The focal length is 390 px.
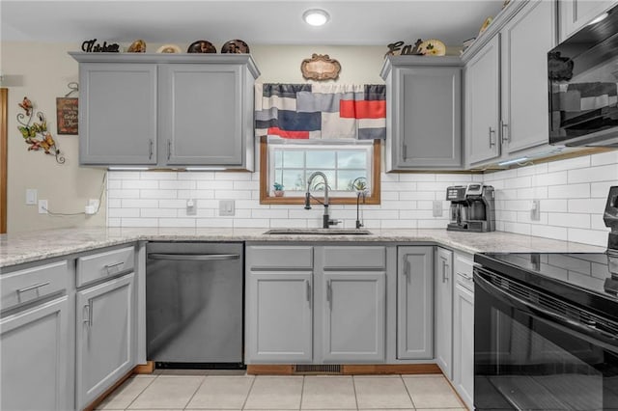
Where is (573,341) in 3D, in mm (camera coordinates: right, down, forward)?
(666, 342, 985)

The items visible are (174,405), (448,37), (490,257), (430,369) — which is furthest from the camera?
(448,37)

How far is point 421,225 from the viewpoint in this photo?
314 cm

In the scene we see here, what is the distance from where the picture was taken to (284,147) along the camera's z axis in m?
3.23

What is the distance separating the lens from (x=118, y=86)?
2.82m

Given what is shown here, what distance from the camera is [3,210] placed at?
3088mm

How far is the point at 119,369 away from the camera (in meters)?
2.25

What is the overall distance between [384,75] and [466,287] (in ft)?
5.92

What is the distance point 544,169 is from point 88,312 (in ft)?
8.68

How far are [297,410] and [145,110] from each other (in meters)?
2.22

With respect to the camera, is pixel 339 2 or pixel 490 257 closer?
pixel 490 257

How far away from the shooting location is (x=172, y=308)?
2.48m

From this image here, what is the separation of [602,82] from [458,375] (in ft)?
5.03

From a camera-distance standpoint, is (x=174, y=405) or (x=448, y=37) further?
(x=448, y=37)

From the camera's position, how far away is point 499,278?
4.56 feet

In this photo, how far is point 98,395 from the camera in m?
2.04

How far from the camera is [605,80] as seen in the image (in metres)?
1.27

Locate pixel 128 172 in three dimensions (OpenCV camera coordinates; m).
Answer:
(-1.44, -0.27, 3.13)

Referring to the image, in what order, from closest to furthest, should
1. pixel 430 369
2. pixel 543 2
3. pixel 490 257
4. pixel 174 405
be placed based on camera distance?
1. pixel 490 257
2. pixel 543 2
3. pixel 174 405
4. pixel 430 369

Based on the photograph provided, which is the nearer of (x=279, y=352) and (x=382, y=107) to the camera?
(x=279, y=352)

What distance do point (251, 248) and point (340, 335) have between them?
2.59 ft

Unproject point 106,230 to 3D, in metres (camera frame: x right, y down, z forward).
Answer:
(-1.51, 0.18, 2.92)

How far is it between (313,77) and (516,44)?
1.53 metres
